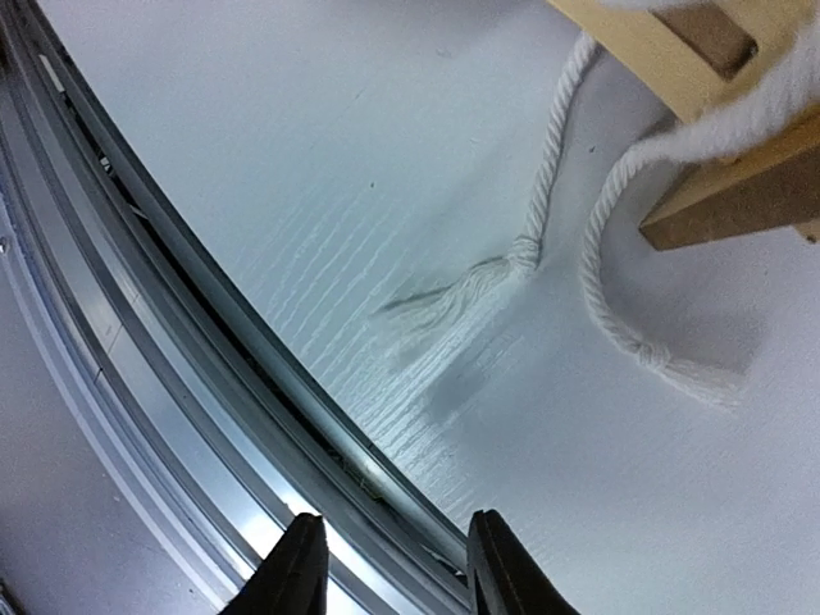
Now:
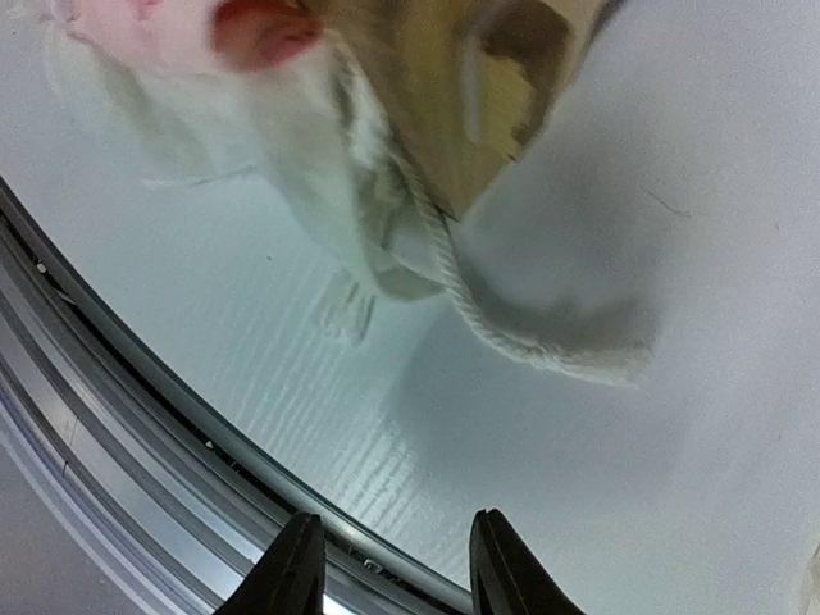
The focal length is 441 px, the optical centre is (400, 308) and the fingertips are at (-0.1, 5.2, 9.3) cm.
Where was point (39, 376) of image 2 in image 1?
[89, 278]
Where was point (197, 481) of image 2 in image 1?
[238, 404]
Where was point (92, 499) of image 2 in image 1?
[123, 412]
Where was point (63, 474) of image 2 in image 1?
[95, 381]
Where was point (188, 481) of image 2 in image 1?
[230, 403]
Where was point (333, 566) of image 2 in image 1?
[348, 503]
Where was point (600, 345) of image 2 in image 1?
[705, 357]
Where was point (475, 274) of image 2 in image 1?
[610, 259]
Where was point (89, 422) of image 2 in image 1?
[135, 331]
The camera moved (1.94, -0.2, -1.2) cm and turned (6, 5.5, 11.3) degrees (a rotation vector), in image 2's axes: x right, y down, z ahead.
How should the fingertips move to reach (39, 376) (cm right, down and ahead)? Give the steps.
In image 1: (89, 278)
Lens distortion: too large to triangulate
Depth by eye ≈ 16.4 cm
Right of the camera ≈ -17.7 cm
Down from the camera ≈ 3.3 cm
Offset = (right, down, depth) - fingertips = (-17.7, 3.3, 16.4) - (-0.1, 5.2, 9.3) = (-17.6, -1.9, 7.1) cm
Would closing now pinch that exact spot? no
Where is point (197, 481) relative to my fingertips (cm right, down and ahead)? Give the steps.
In image 1: (238, 404)
Lens distortion: too large to triangulate
Depth by eye ≈ 15.0 cm
Right of the camera ≈ -7.9 cm
Down from the camera ≈ 6.7 cm
Offset = (right, down, depth) - fingertips = (-7.9, 6.7, 15.0) - (-0.1, 5.2, 9.3) = (-7.8, 1.5, 5.7) cm
Would closing now pinch that exact spot? no
